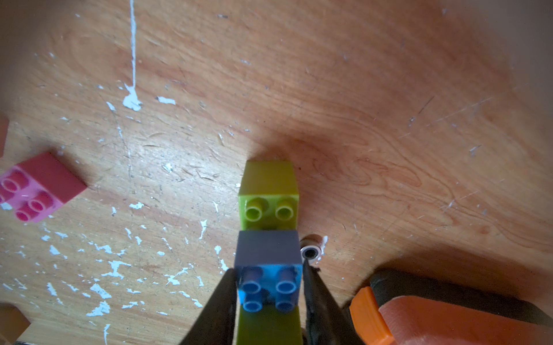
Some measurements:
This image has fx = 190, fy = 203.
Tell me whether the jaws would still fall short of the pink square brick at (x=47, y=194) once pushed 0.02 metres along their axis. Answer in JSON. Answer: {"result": true}
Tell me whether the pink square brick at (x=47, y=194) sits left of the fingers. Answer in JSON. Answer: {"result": true}
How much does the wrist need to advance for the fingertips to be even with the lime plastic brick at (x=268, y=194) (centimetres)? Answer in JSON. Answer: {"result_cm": 2.0}
